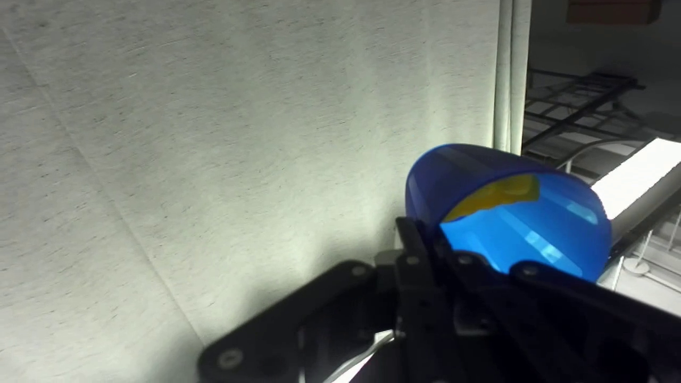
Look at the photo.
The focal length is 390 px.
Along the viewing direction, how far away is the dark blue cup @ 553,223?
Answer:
7.0 inches
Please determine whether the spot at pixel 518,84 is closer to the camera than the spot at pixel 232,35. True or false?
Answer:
false
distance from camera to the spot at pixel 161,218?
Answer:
40.7 inches
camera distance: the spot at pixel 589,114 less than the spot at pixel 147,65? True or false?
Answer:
false
